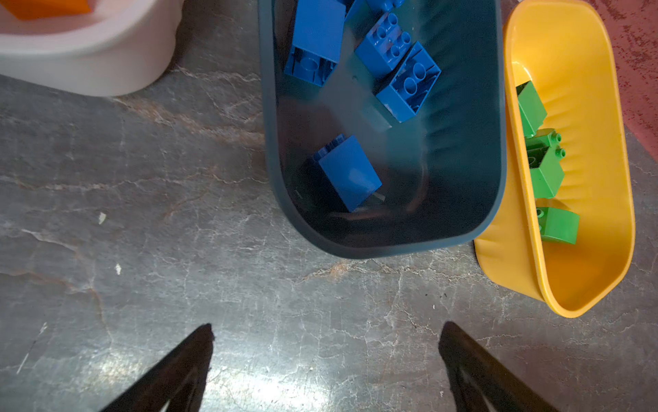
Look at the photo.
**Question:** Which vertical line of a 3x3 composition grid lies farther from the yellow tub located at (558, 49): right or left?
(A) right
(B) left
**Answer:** B

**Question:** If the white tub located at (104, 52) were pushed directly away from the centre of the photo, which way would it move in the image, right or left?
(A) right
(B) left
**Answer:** B

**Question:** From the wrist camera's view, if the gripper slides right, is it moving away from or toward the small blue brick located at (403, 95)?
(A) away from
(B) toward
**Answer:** B

